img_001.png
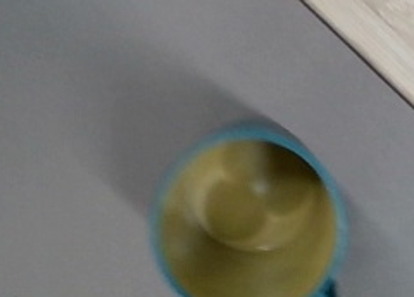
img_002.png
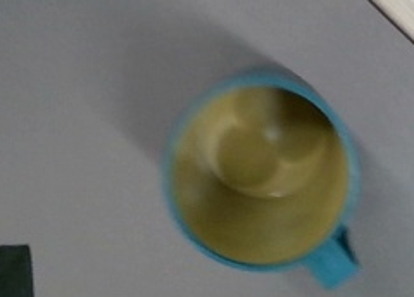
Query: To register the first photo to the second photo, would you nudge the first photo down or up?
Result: Up.
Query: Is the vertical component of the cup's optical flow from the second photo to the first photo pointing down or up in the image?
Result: Down.
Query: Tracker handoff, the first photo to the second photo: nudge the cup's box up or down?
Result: Up.
